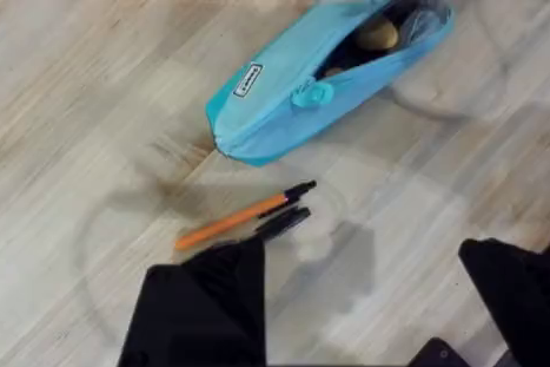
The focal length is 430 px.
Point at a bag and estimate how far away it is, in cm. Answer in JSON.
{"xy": [282, 100], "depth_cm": 32.3}
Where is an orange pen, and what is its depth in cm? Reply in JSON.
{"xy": [234, 221], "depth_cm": 40.4}
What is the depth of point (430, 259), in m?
0.437
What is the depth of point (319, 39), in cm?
32.9
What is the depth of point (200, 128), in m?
0.408
